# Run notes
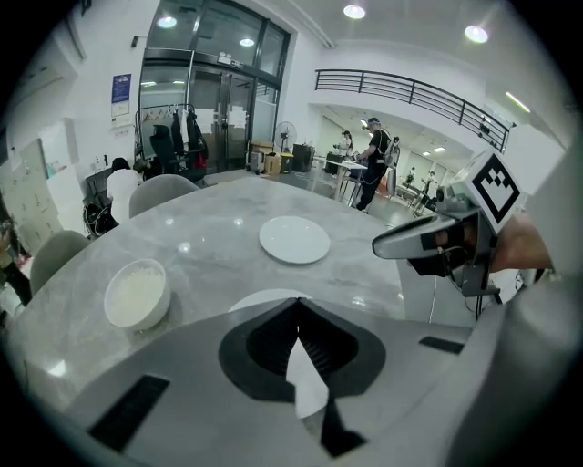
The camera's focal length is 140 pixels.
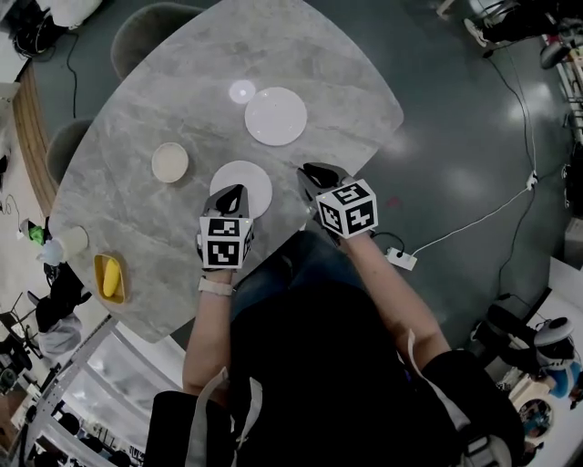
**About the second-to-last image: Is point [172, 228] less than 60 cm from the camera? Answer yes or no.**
yes

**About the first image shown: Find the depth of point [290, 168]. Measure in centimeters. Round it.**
386 cm

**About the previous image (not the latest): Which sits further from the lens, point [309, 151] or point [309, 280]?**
point [309, 151]

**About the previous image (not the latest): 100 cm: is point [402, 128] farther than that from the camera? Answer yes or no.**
yes

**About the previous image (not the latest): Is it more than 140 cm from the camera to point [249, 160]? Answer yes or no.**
yes

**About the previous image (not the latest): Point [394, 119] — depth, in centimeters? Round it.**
287 cm

